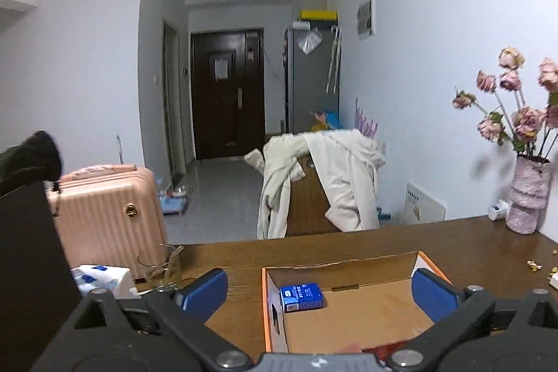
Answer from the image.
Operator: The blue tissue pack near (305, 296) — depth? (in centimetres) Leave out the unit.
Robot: 53.8
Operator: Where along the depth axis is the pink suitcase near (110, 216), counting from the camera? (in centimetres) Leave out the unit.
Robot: 50.2
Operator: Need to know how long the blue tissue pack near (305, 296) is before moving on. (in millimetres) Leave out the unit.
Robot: 78
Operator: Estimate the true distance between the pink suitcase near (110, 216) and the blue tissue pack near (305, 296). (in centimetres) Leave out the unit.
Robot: 42.4
